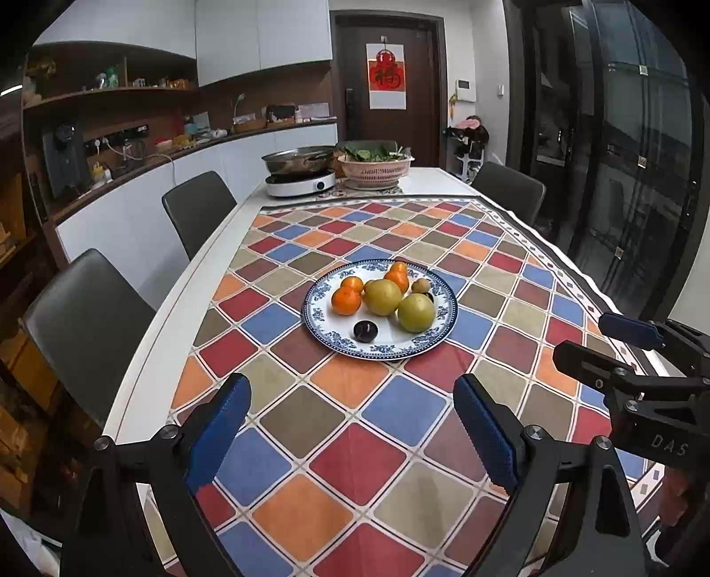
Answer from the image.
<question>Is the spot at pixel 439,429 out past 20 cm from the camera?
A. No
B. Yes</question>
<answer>B</answer>
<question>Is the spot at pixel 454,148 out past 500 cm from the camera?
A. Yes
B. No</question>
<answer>B</answer>
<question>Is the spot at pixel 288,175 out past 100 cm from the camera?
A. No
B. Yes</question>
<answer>A</answer>
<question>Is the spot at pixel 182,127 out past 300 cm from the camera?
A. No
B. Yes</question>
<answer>A</answer>
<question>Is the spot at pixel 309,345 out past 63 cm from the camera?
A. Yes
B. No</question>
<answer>B</answer>
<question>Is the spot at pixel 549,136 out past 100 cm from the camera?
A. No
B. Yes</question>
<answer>B</answer>
